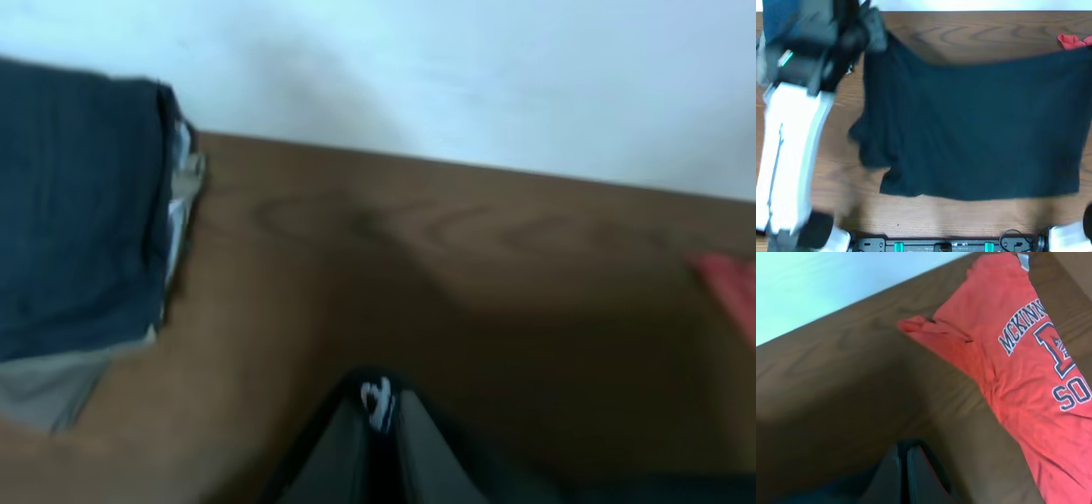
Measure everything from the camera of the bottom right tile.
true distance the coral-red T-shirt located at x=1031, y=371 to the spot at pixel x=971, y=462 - 8.6 inches.
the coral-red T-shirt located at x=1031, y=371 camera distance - 18.9 inches.
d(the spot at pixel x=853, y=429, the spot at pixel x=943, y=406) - 7.5 inches.
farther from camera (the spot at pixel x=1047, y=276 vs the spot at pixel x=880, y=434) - The spot at pixel x=1047, y=276.
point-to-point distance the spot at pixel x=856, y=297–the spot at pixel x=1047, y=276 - 17.5 inches.
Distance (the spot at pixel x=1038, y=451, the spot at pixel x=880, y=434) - 11.8 inches.
